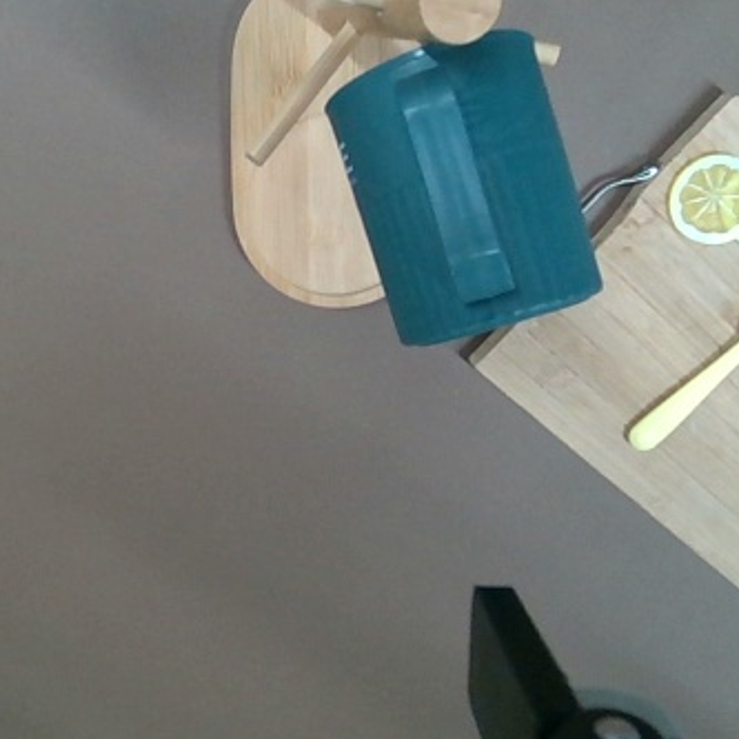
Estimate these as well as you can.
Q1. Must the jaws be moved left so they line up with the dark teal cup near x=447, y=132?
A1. No.

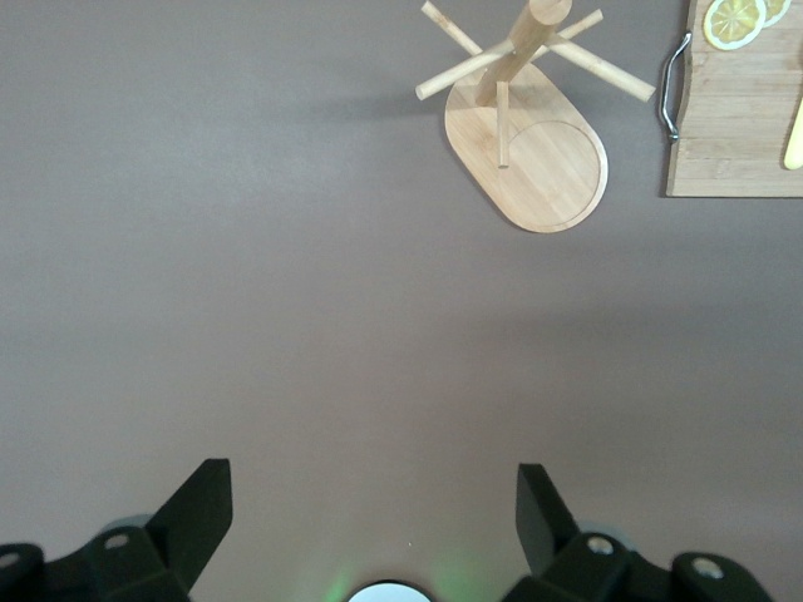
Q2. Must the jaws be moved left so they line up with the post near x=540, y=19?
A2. No.

